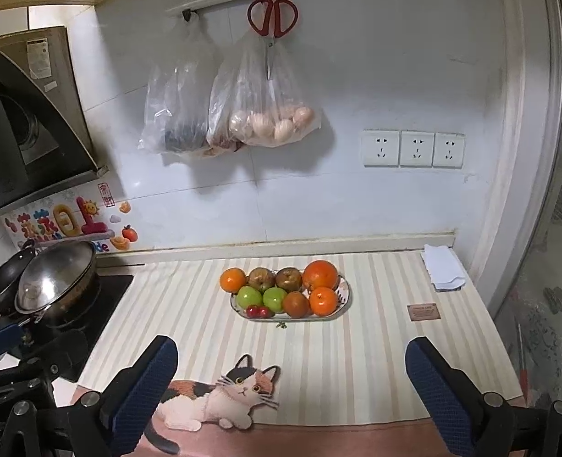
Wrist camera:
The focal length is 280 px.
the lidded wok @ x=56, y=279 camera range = 56.1 cm.
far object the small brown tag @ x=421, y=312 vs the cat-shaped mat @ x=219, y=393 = The small brown tag.
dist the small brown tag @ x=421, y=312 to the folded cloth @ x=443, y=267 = 14.9 cm.
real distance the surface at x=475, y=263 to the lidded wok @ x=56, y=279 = 110.7 cm.
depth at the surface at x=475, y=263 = 62.1 cm.
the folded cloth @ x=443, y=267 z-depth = 61.7 cm.
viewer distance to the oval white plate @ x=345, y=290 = 60.5 cm.
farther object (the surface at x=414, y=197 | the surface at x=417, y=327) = The surface at x=414, y=197.
